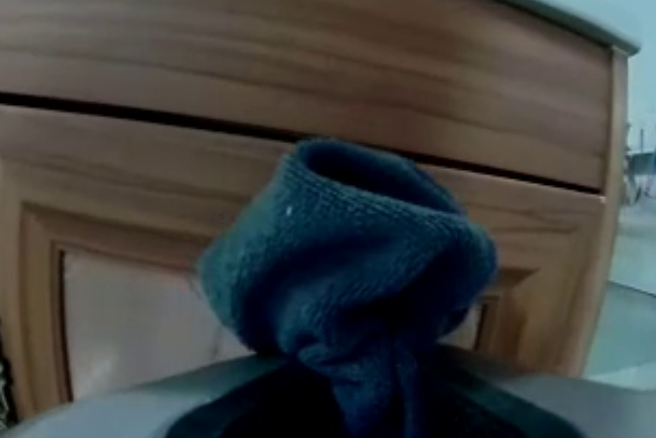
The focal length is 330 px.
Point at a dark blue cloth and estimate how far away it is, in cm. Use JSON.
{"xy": [352, 262], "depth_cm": 7.5}
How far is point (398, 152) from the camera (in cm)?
11.3
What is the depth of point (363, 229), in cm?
7.4
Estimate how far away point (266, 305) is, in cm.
7.7
